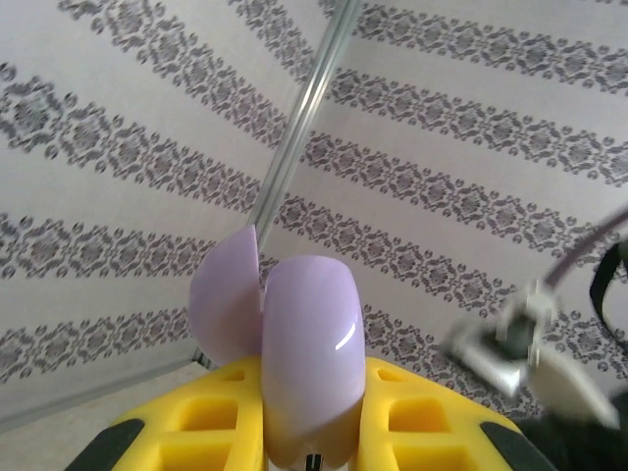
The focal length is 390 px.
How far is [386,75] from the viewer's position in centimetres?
72.9

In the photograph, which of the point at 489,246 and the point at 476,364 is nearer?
the point at 476,364

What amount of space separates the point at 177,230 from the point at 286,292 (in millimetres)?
570

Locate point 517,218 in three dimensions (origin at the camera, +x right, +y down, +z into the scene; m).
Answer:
(0.346, -0.034, 0.631)

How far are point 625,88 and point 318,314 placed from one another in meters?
0.757

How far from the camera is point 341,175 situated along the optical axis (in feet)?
2.447

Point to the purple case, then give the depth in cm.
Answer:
(313, 334), 6.8 cm

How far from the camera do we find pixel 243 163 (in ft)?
2.267

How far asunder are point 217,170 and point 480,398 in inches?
22.58

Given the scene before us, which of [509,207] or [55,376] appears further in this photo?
[509,207]

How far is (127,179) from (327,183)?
38.0cm

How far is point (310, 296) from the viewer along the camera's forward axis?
0.237 ft

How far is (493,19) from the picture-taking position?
0.668m

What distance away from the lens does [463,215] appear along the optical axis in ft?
2.170

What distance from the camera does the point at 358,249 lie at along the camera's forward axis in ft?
2.372

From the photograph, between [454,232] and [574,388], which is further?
[454,232]

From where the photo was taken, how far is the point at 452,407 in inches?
2.63

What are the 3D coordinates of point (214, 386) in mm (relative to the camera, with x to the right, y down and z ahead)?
(-18, 28, 74)
